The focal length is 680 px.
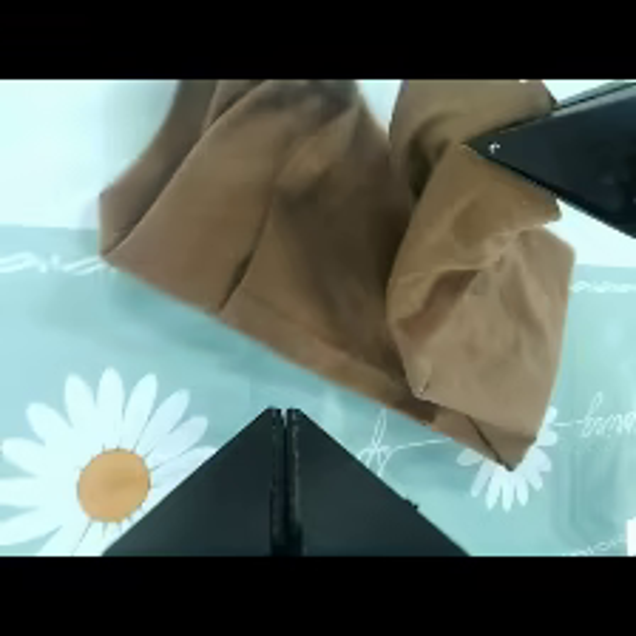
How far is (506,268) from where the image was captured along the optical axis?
490mm

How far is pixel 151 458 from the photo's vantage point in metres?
0.357

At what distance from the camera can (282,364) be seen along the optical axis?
40.5 cm

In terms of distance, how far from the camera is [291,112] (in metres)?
0.391

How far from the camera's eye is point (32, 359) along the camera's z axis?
1.065 feet

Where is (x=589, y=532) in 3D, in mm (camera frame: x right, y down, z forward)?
(248, 173, 578)

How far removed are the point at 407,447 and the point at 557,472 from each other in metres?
0.170

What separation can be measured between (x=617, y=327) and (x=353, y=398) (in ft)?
0.991

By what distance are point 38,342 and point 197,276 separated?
89 mm

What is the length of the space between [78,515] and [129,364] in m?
0.078

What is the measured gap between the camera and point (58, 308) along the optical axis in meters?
0.332

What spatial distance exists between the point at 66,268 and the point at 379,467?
0.234 metres

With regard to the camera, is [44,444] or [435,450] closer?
[44,444]

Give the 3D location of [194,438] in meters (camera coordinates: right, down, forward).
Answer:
(-0.055, 0.060, 0.371)

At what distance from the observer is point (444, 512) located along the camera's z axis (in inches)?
18.92

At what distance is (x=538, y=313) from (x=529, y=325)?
14 mm

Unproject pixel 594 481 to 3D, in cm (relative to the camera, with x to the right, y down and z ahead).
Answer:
(25.6, 13.0, 58.4)

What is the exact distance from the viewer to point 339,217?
0.412 metres

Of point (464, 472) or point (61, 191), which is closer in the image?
point (61, 191)

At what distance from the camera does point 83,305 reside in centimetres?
33.9

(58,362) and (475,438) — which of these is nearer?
(58,362)
